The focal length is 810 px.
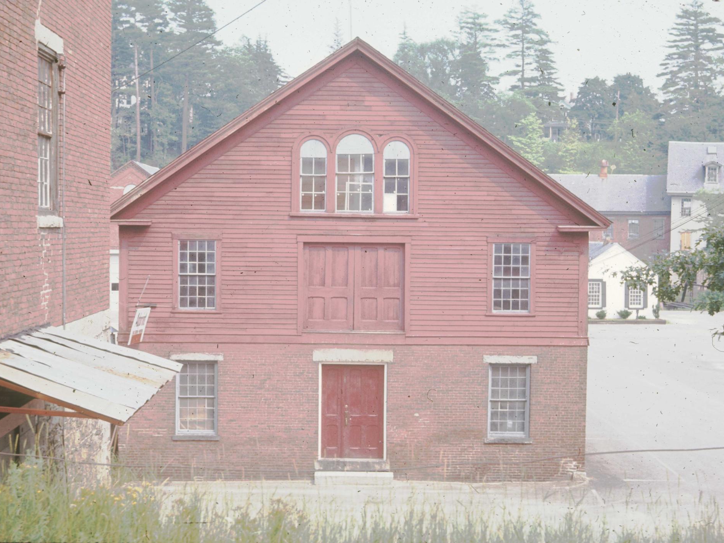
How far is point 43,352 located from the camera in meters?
10.6

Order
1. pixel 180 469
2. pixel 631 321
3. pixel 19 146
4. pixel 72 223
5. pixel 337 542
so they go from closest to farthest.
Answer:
pixel 337 542
pixel 19 146
pixel 72 223
pixel 180 469
pixel 631 321

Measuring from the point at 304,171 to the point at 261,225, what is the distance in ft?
5.64

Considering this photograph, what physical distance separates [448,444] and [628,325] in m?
38.2

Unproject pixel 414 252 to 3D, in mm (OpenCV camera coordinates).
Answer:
(1322, -470, 20408)

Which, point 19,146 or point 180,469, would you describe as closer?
point 19,146

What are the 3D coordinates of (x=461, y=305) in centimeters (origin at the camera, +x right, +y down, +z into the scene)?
(250, 86, 2041)

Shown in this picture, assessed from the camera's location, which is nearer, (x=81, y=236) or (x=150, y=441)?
(x=81, y=236)

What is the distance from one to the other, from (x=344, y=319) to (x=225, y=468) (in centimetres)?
469

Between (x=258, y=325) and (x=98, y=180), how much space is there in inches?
255

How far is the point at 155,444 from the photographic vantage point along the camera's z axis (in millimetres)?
20344

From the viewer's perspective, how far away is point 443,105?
65.3ft

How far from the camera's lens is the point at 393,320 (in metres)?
20.5

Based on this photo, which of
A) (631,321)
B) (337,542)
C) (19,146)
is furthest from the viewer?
(631,321)

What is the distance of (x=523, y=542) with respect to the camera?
7.90 m

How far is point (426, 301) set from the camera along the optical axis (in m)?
20.4

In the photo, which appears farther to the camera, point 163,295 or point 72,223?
point 163,295

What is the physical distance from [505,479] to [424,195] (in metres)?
7.30

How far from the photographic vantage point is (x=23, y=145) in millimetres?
11487

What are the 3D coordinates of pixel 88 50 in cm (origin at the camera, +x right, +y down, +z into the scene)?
(-480, -389, 1433)

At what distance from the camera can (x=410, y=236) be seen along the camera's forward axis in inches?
802

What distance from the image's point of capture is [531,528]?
8441mm

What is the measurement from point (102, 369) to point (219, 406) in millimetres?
9740
